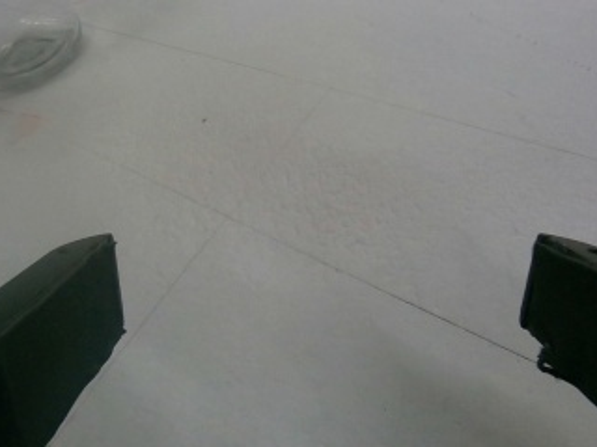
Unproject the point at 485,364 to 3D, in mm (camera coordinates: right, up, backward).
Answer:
(62, -47, -137)

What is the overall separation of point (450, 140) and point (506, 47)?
0.077 metres

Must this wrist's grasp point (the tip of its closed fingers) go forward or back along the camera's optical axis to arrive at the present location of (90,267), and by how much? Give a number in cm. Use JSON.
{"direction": "back", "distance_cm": 3.7}

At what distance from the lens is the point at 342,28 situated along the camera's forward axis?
249mm

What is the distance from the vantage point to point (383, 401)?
13.4 centimetres

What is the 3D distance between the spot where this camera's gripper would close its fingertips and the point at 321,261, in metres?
0.052

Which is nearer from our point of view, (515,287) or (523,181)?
(515,287)

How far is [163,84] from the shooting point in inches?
9.47

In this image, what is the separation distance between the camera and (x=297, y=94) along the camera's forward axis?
0.221 metres

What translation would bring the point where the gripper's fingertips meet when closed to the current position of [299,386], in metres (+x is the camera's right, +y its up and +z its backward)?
(-0.004, -0.050, -0.027)

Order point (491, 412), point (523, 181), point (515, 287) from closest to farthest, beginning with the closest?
point (491, 412), point (515, 287), point (523, 181)

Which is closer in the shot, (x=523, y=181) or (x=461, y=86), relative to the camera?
(x=523, y=181)

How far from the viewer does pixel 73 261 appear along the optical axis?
7.3cm

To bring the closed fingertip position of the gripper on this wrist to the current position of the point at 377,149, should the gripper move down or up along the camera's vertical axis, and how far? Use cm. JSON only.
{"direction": "up", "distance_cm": 4.1}

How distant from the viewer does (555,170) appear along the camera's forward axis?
6.93 inches

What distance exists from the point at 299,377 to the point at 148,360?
0.188 feet

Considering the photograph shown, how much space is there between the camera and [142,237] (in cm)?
18.0

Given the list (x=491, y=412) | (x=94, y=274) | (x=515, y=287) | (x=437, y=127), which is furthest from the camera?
(x=437, y=127)

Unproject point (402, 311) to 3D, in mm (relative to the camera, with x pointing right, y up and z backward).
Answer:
(38, -32, -150)

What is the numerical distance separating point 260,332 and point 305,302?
20 mm

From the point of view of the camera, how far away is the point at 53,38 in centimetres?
29.1

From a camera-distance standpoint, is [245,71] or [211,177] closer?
[211,177]

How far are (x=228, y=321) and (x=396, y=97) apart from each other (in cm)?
14.0

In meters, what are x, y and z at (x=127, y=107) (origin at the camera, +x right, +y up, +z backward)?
(-0.100, 0.069, -0.234)

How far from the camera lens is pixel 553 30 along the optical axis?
0.225m

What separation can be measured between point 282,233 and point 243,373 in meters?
0.059

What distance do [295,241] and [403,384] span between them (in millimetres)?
68
